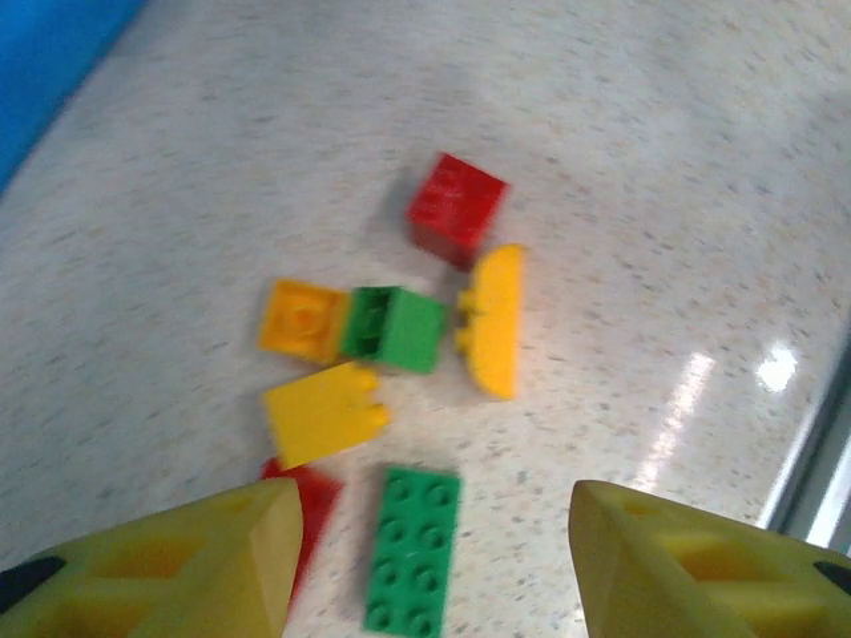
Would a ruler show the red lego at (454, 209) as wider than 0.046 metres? nope
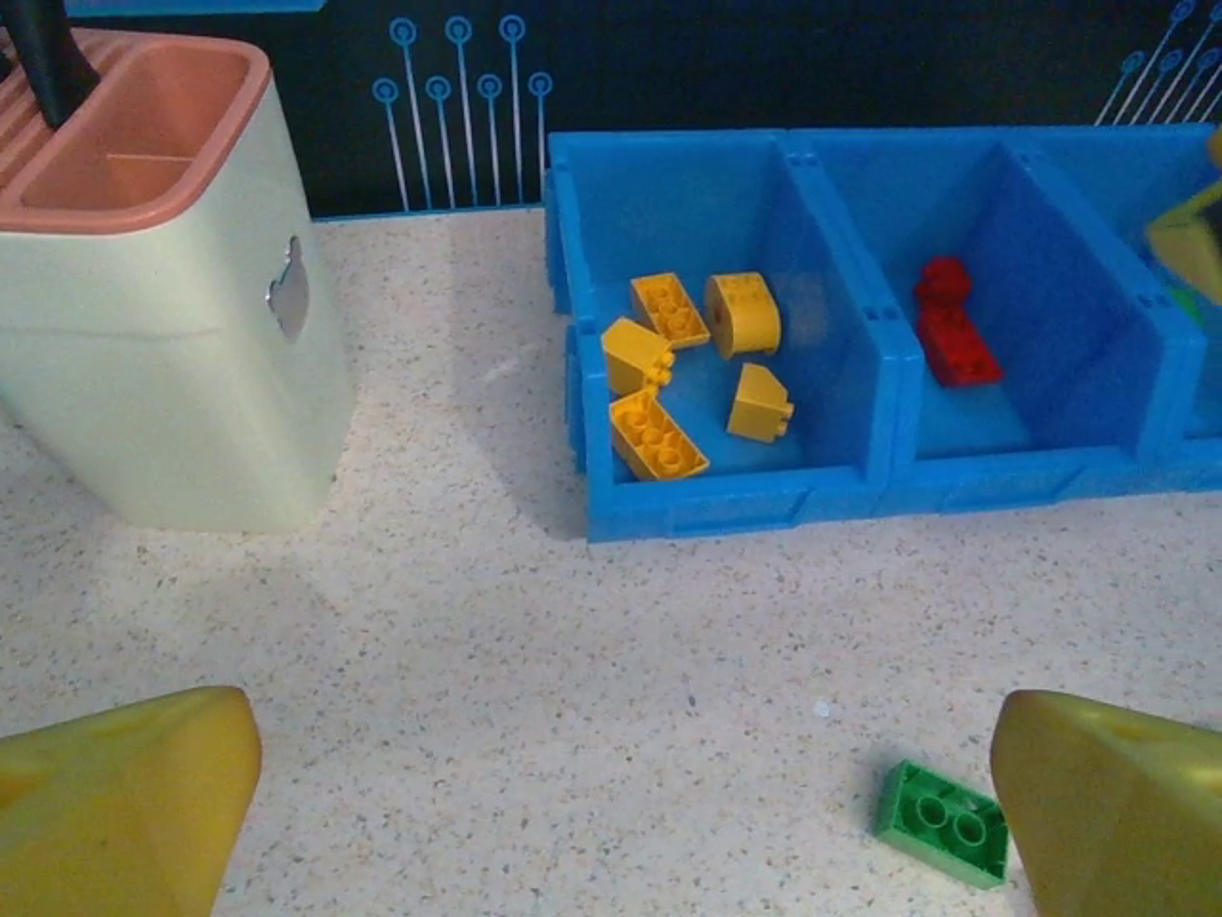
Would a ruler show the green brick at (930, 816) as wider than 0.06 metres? nope
